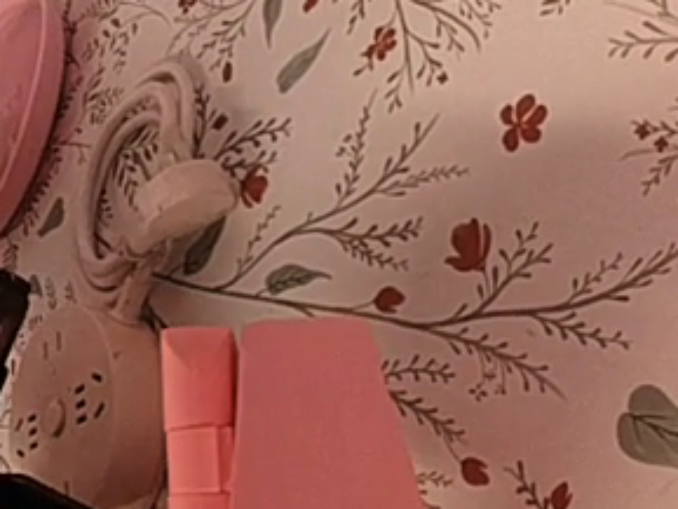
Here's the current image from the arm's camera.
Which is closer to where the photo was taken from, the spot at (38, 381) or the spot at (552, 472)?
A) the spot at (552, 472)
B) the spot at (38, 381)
A
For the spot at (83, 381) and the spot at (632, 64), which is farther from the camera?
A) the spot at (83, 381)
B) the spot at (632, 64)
A
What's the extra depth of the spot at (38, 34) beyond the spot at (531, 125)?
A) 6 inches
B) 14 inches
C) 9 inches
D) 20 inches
C
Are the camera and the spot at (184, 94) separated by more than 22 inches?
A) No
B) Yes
A
